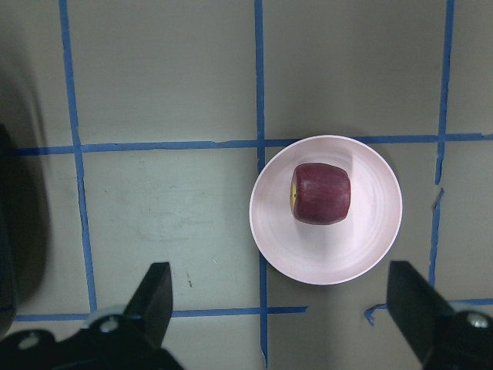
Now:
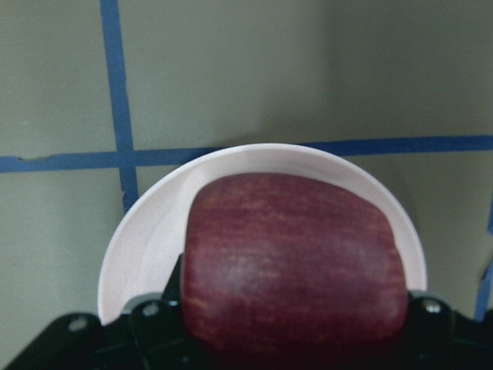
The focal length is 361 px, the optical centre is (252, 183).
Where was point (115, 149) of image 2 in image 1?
[256, 139]
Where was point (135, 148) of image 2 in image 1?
[265, 138]
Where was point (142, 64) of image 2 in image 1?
[272, 101]
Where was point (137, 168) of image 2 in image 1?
[265, 148]
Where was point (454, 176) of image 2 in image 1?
[415, 154]
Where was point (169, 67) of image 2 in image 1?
[283, 102]
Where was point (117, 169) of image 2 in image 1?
[256, 148]
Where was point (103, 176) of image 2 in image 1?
[250, 151]
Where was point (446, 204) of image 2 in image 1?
[412, 168]
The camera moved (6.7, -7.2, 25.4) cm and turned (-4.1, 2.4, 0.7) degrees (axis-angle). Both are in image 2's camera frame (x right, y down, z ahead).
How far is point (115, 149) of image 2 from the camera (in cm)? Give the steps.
In image 1: (256, 139)
Lens distortion: small
Without the rotation = (256, 139) rotated by (4.1, -2.4, -0.7) degrees = (240, 113)
Parallax in x = 240 − 115 = 125 px
Pixels from centre = 240 − 252 = -12 px
Depth = (focal length × move right − pixels from centre × move ahead) ÷ parallax = (361 × 6.7 − (-12) × 25.4) ÷ 125 = (2418.7 − (-304.8)) ÷ 125 = 2723.5 ÷ 125 = 21.8 cm
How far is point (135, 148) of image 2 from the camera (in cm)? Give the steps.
In image 1: (265, 138)
Lens distortion: small
Without the rotation = (265, 138) rotated by (4.1, -2.4, -0.7) degrees = (249, 111)
Parallax in x = 249 − 135 = 114 px
Pixels from centre = 249 − 252 = -3 px
Depth = (focal length × move right − pixels from centre × move ahead) ÷ parallax = (361 × 6.7 − (-3) × 25.4) ÷ 114 = (2418.7 − (-76.2)) ÷ 114 = 2494.9 ÷ 114 = 21.9 cm
